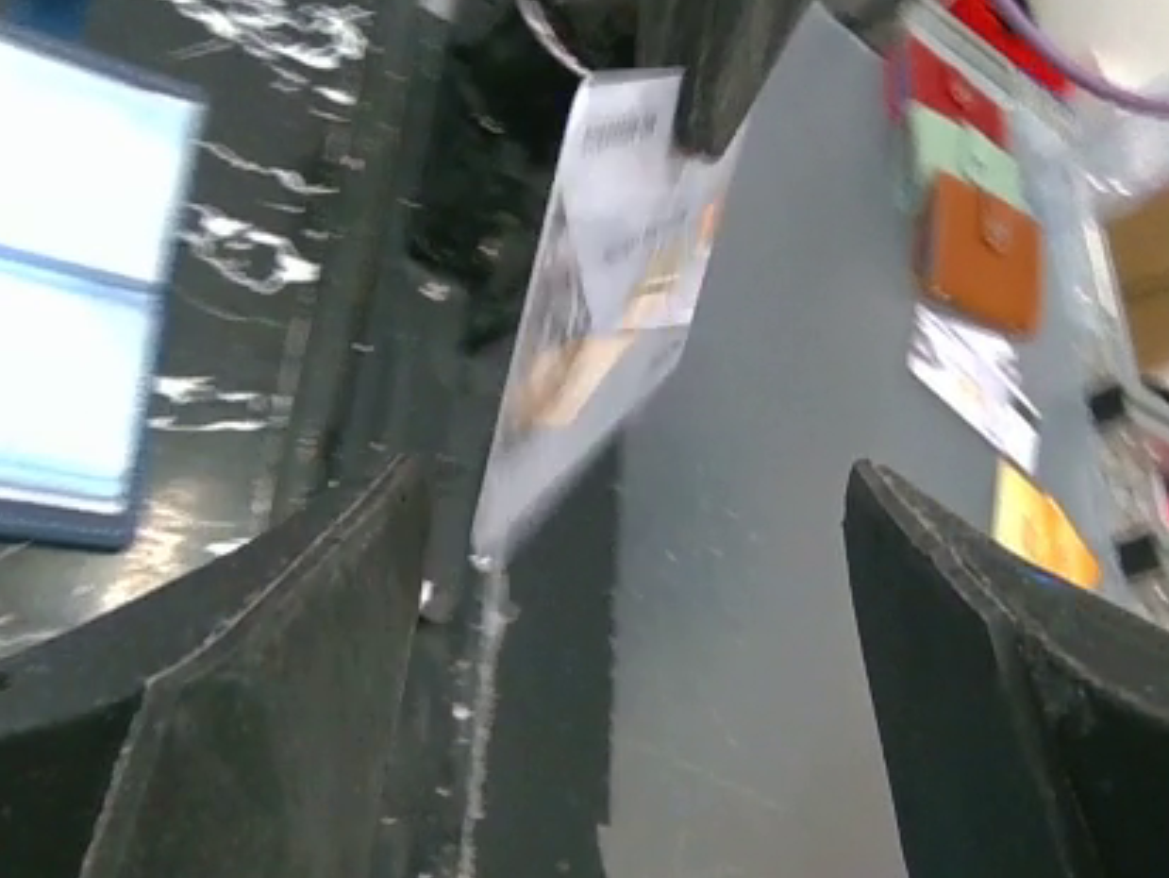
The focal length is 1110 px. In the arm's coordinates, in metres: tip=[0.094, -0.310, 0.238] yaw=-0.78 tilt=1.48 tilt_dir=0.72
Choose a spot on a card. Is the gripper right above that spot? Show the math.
Card: pixel (598, 270)
Going straight down, the gripper lands at: (130, 773)
Error right in the picture ~ -0.022 m (as if seen from straight overhead; perspective puts the point's pixel right of the landing spot)
Error up in the picture ~ 0.012 m
Picture right, in the arm's axes = (cos(yaw), sin(yaw)) = (cos(-0.78), sin(-0.78)) = (0.711, -0.703)
Picture up, in the arm's axes = (-sin(yaw), cos(yaw)) = (0.703, 0.711)
Move = error right * picture right + error up * picture up = -0.022 * (0.711, -0.703) + 0.012 * (0.703, 0.711) = (-0.007, 0.024) m
Target = tip + move = (0.094, -0.310) + (-0.007, 0.024) = (0.087, -0.286) m
Length of the move = sqrt((-0.007)**2 + 0.024**2) = 0.025 m
Lined up (within 0.02 m)? 0.025 >= 0.02, so no
